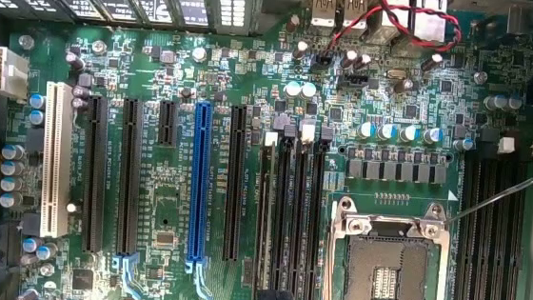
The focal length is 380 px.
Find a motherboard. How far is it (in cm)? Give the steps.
Position in the image: (190, 171)
Endpoints: (3, 205), (463, 187)
Size in the image = sqrt((463 - 3)^2 + (205 - 187)^2) = 460 px
Physical size: about 26.9 cm
Depth = focal length * physical size / size in the image = 380 * 26.9 / 460 = 22.2 cm
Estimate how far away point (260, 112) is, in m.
0.220
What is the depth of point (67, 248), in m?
0.218
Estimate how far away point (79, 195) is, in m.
0.217
